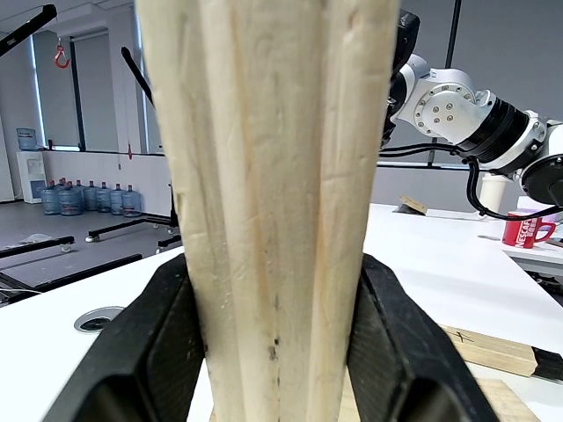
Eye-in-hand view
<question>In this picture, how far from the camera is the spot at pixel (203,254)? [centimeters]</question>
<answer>6.2cm</answer>
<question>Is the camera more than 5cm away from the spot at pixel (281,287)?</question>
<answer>Yes</answer>
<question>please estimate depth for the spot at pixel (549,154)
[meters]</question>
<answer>0.281m</answer>
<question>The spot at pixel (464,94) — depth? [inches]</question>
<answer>11.1in</answer>
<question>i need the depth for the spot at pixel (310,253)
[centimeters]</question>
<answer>6.1cm</answer>
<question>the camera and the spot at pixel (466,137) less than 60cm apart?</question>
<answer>Yes</answer>
